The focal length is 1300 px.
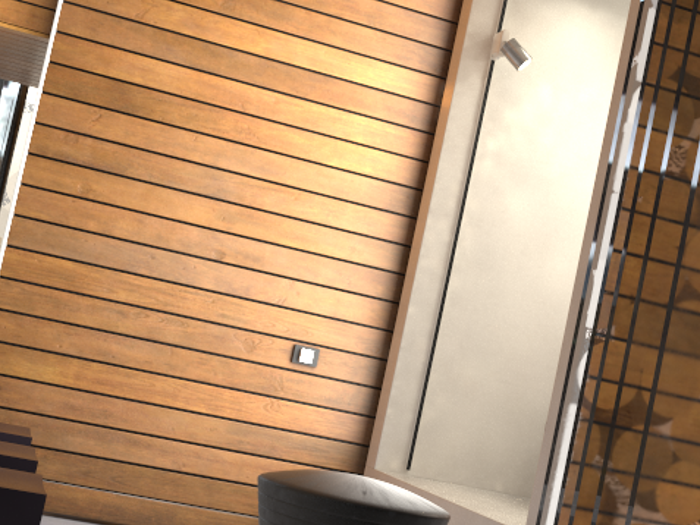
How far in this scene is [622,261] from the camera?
1511 millimetres

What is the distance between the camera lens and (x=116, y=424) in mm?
5635

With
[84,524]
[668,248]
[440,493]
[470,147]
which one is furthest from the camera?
[470,147]

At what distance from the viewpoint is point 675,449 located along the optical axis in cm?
137

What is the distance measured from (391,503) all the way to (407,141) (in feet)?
14.5

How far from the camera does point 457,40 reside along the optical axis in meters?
6.02

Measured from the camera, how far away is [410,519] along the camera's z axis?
1669mm

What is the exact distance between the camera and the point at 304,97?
19.3 feet

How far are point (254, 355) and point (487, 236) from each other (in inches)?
46.6

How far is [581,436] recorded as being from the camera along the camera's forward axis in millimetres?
1527

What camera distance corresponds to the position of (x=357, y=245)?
5.94 m

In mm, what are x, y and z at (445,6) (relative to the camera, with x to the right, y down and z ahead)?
(447, -1193, 6087)

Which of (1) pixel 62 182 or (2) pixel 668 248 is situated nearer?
(2) pixel 668 248

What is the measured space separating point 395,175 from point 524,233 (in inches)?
25.7

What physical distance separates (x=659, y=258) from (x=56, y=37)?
180 inches

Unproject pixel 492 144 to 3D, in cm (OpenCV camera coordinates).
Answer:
(65, -54, 593)

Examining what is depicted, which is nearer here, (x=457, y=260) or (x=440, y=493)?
(x=440, y=493)

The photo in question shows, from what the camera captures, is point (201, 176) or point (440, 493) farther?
point (201, 176)

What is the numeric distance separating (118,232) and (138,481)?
1.08 meters

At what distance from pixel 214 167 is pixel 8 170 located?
3478 millimetres

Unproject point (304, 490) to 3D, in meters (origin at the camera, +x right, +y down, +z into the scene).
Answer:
(-0.06, 0.29, 1.67)

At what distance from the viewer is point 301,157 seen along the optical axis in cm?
588

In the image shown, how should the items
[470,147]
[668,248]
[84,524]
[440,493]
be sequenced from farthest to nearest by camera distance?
[470,147] → [84,524] → [440,493] → [668,248]
